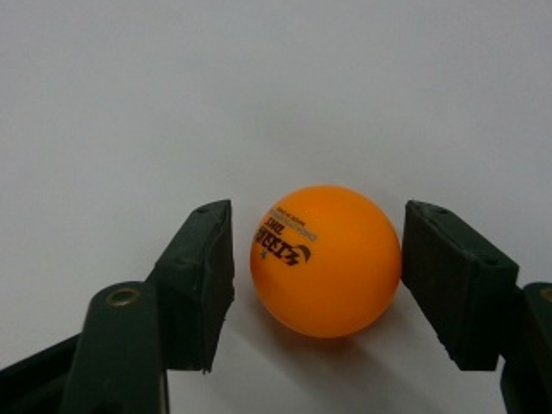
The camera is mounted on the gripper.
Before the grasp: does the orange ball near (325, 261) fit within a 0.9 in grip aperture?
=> no
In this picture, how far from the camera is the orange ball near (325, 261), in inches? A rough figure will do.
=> 3
